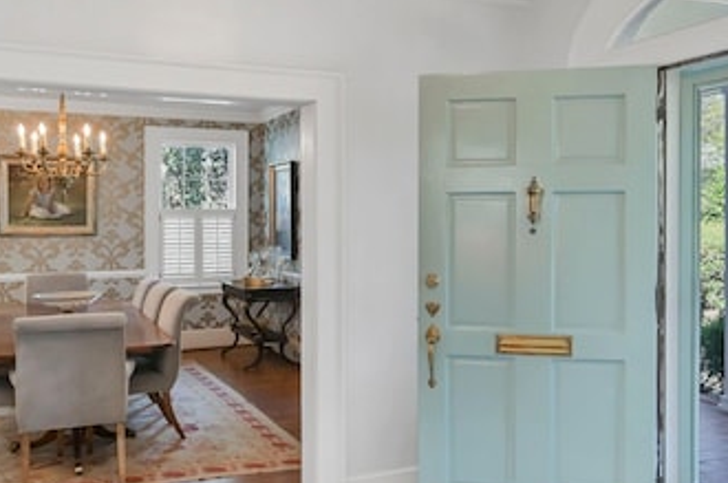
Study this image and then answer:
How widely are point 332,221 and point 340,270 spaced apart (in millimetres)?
231

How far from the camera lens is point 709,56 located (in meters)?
2.94

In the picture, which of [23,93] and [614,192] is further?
[23,93]

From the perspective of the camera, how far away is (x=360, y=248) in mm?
3578

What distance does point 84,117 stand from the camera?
24.7 ft

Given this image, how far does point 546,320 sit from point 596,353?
254 millimetres

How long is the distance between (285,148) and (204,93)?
4352 mm

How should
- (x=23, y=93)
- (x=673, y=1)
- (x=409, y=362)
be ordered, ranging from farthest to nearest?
1. (x=23, y=93)
2. (x=409, y=362)
3. (x=673, y=1)

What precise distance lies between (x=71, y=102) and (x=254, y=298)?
8.74ft

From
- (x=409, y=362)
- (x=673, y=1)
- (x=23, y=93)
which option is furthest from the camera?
(x=23, y=93)

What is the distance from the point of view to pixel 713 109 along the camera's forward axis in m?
3.14

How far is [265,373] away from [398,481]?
3.39 metres

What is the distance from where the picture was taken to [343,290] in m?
3.50

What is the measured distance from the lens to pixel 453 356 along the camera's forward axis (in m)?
3.40

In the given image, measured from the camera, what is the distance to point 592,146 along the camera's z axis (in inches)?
128

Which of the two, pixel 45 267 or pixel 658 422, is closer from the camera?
pixel 658 422

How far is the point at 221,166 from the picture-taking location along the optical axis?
8.25 metres

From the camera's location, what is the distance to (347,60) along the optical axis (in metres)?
3.54

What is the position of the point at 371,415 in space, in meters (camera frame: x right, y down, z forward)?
(0.04, 0.85, 3.63)

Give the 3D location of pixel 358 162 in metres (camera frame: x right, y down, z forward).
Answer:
(-0.03, -0.38, 3.56)

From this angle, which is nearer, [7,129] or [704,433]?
[704,433]

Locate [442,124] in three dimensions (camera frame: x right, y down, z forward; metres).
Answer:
(0.35, -0.53, 3.38)

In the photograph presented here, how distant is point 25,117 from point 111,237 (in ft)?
4.63
